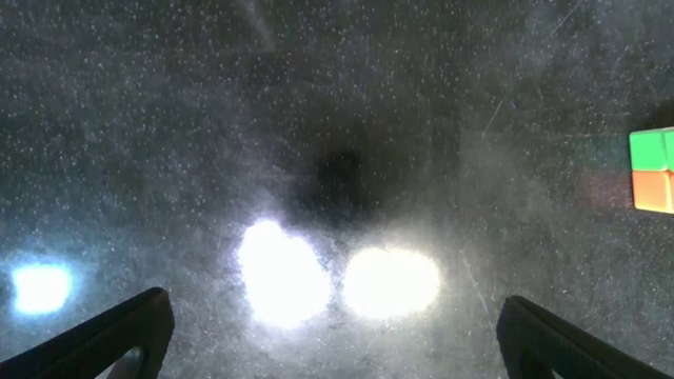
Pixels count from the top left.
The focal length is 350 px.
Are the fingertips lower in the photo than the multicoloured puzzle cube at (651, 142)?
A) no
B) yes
B)

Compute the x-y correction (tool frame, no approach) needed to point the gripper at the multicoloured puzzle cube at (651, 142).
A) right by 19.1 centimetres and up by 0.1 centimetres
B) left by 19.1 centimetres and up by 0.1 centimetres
A)

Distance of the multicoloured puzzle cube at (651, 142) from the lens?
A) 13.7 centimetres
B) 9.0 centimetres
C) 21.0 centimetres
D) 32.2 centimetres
C)

